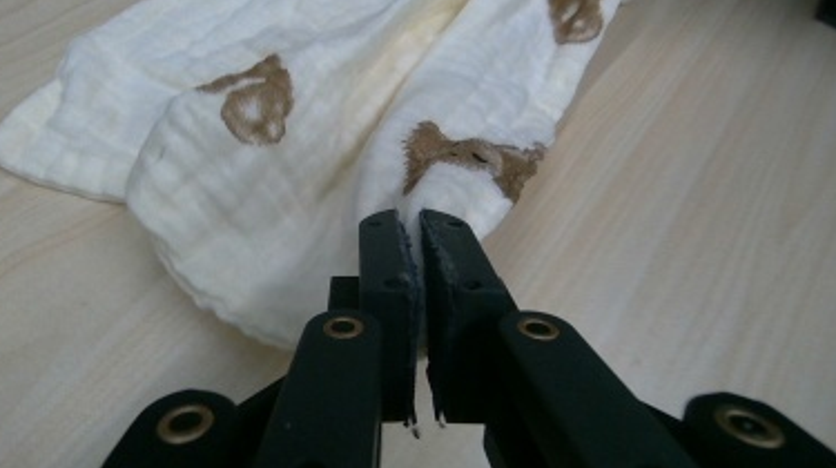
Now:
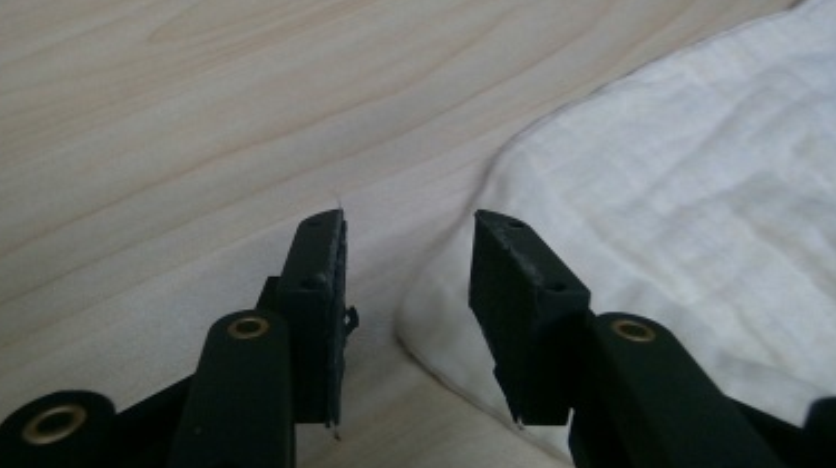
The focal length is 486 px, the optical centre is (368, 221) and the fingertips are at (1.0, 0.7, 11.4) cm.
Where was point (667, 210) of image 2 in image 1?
[199, 54]
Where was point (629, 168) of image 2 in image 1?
[176, 35]
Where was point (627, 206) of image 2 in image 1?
[169, 55]
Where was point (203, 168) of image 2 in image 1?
out of view
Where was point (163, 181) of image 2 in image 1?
out of view
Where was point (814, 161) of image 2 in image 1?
[304, 12]
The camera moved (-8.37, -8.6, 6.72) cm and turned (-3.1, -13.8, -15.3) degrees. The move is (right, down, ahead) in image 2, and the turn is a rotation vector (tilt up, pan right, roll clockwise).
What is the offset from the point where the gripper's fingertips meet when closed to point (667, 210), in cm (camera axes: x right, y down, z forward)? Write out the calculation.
Same point in image 1: (199, 54)
Lens distortion: small
Corrected for the turn = (199, 54) rotated by (3.1, 13.8, 15.3) degrees = (370, 9)
Shift in x = 370 - 667 = -297 px
Pixels from centre = 370 - 368 = 2 px
Depth = (focal length × move right - pixels from centre × move ahead) / shift = (486 × (-8.37) - 2 × 6.72) / (-297) = (-4067.82 - 13.44) / (-297) = -4081.26 / (-297) = 13.7 cm
Right of the camera = (x - centre x) × depth / focal length = (667 - 368) × 13.7 / 486 = 8.4 cm
Down from the camera = (y - centre y) × depth / focal length = (210 - 221) × 13.7 / 486 = -0.3 cm
From the fingertips = (right, down, depth) - fingertips = (8.4, -0.3, 13.7) - (1.0, 0.7, 11.4) = (7.4, -1.0, 2.3) cm
Between the fingers? no
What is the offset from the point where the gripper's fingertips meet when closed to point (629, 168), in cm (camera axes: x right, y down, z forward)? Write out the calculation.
Same point in image 1: (176, 35)
Lens distortion: small
Corrected for the turn = (176, 35) rotated by (3.1, 13.8, 15.3) degrees = (354, -13)
Shift in x = 354 - 629 = -275 px
Pixels from centre = 354 - 368 = -14 px
Depth = (focal length × move right - pixels from centre × move ahead) / shift = (486 × (-8.37) - (-14) × 6.72) / (-275) = (-4067.82 - (-94.08)) / (-275) = -3973.74 / (-275) = 14.4 cm
Right of the camera = (x - centre x) × depth / focal length = (629 - 368) × 14.4 / 486 = 7.7 cm
Down from the camera = (y - centre y) × depth / focal length = (168 - 221) × 14.4 / 486 = -1.6 cm
From the fingertips = (right, down, depth) - fingertips = (7.7, -1.6, 14.4) - (1.0, 0.7, 11.4) = (6.7, -2.3, 3.0) cm
Between the fingers? no
